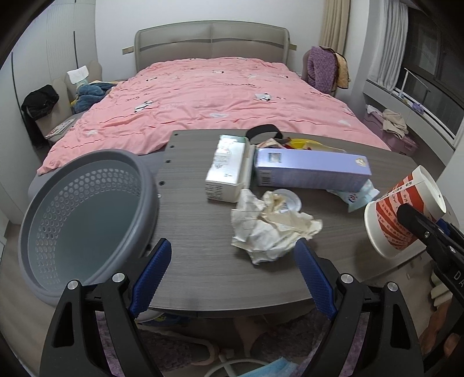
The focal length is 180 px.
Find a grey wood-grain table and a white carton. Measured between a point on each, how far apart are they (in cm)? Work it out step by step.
Grey wood-grain table: pixel (203, 261), depth ≈ 17.0 cm
White carton: pixel (225, 171), depth ≈ 20.9 cm
Offset in the image plane ≈ 9.7 cm
Depth offset = 20.9 − 17.0 = 3.9 cm
Total distance = √(offset in the image plane² + depth offset²) = √(9.7² + 3.9²) = 10.5 cm
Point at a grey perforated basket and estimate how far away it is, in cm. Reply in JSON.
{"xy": [84, 215], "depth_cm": 28.0}
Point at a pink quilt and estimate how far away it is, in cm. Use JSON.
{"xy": [215, 96], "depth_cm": 71.9}
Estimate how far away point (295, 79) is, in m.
1.284
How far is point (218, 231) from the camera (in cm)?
19.3
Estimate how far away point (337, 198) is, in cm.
23.5
